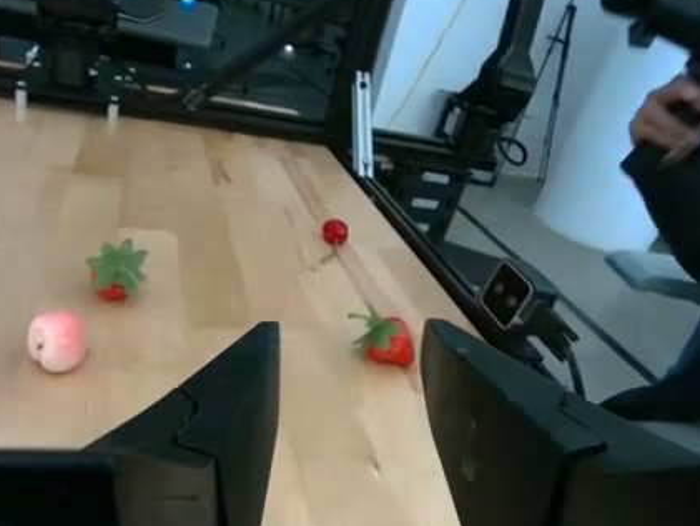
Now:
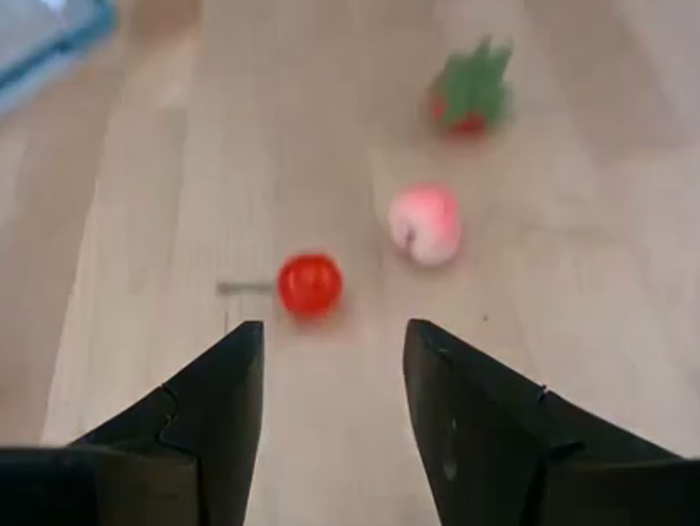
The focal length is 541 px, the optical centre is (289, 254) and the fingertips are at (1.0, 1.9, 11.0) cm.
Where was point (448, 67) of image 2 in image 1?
[101, 253]
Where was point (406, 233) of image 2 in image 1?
[37, 344]
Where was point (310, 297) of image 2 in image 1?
out of view
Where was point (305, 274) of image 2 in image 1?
out of view
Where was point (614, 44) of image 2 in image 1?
[225, 272]
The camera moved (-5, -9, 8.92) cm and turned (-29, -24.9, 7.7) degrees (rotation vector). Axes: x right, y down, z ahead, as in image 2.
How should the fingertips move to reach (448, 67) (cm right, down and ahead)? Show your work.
Same point in image 1: (101, 253)
Lens distortion: small
Without the rotation = (101, 253) rotated by (29, 24.9, -7.7) degrees = (321, -30)
Shift in x = 321 - 448 = -127 px
Pixels from centre = 321 - 289 = 32 px
Depth = (focal length × move right - pixels from centre × move ahead) / shift = (541 × (-5) - 32 × 8.92) / (-127) = (-2705 - 285.44) / (-127) = -2990.44 / (-127) = 23.5 cm
Right of the camera = (x - centre x) × depth / focal length = (448 - 289) × 23.5 / 541 = 6.9 cm
Down from the camera = (y - centre y) × depth / focal length = (67 - 254) × 23.5 / 541 = -8.1 cm
From the fingertips = (right, down, depth) - fingertips = (6.9, -8.1, 23.5) - (1.0, 1.9, 11.0) = (5.9, -10.0, 12.5) cm
Between the fingers? no
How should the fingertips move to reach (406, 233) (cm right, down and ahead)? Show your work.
Same point in image 1: (37, 344)
Lens distortion: small
Without the rotation = (37, 344) rotated by (29, 24.9, -7.7) degrees = (283, 79)
Shift in y = 79 - 233 = -154 px
Pixels from centre = 79 - 254 = -175 px
Depth = (focal length × move down - pixels from centre × move ahead) / shift = (541 × (-9) - (-175) × 8.92) / (-154) = (-4869 - (-1561)) / (-154) = -3308 / (-154) = 21.5 cm
Right of the camera = (x - centre x) × depth / focal length = (406 - 289) × 21.5 / 541 = 4.6 cm
Down from the camera = (y - centre y) × depth / focal length = (233 - 254) × 21.5 / 541 = -0.8 cm
From the fingertips = (right, down, depth) - fingertips = (4.6, -0.8, 21.5) - (1.0, 1.9, 11.0) = (3.6, -2.7, 10.5) cm
Between the fingers? no
